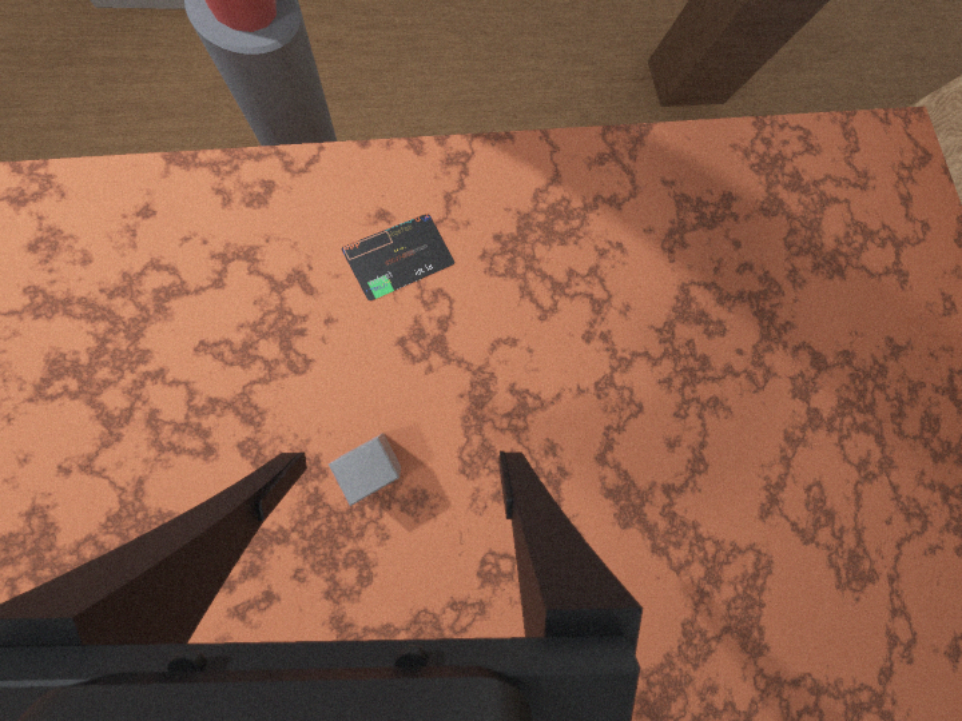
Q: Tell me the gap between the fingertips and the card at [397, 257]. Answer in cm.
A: About 22.7 centimeters
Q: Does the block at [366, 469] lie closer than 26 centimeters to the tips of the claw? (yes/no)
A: Yes
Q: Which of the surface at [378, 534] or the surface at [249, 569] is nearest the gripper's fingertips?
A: The surface at [378, 534]
